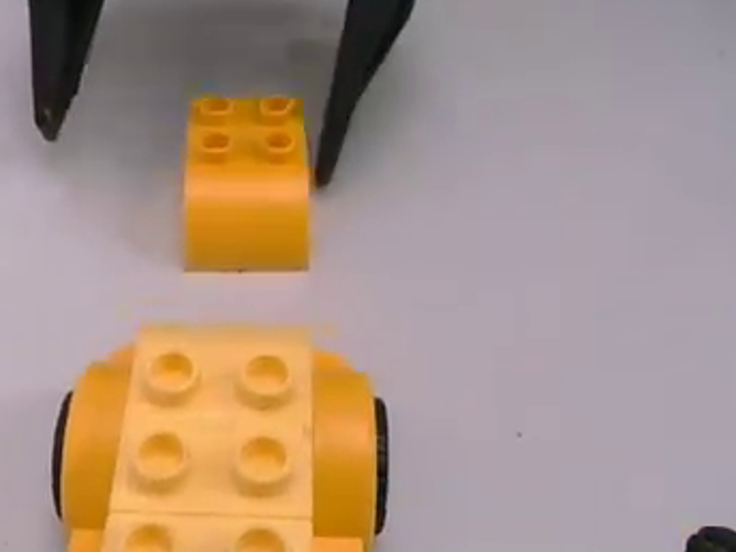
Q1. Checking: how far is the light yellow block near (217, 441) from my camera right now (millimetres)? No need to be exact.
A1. About 139 mm.

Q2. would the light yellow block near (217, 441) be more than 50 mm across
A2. No.

